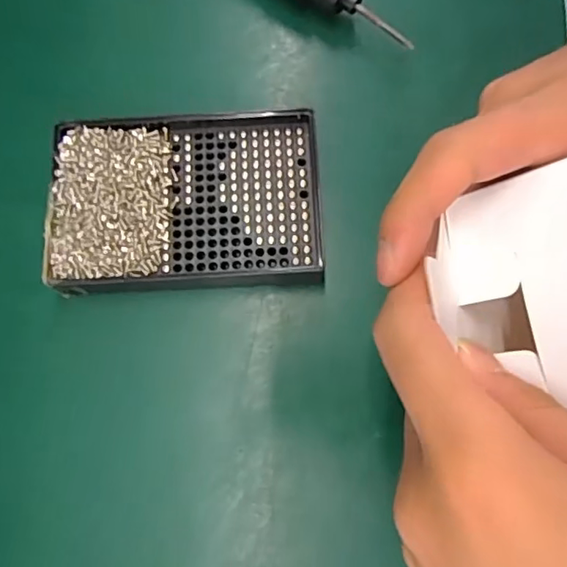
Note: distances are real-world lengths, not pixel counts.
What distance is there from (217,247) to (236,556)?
15.0 cm

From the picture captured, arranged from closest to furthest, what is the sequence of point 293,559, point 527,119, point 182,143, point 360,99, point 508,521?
point 508,521, point 527,119, point 293,559, point 182,143, point 360,99

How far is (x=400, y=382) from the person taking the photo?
154 millimetres

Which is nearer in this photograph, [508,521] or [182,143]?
[508,521]

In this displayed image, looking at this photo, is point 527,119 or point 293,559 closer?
point 527,119

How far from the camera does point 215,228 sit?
0.291 m

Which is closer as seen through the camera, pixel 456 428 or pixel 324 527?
pixel 456 428

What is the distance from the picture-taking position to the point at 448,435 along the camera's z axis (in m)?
0.140

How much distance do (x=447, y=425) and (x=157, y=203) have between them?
20.0 cm

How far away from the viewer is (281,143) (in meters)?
0.301

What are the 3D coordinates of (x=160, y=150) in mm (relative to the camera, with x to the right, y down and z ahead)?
(-65, -71, 299)

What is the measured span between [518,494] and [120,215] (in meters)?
0.224

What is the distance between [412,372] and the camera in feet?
0.502

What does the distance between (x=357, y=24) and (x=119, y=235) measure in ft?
0.605

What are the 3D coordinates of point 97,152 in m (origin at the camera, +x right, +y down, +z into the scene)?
(-0.096, -0.068, 0.291)

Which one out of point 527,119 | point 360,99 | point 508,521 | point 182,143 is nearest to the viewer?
point 508,521

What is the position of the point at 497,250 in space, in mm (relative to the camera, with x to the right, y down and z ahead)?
(71, -11, 186)

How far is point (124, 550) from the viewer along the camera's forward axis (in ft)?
0.895

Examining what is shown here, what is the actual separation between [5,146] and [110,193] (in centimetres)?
8.9

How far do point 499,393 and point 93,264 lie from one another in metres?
0.198

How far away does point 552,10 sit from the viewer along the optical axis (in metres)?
0.337

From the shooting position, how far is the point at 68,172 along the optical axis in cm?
28.7

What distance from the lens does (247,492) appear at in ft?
0.897
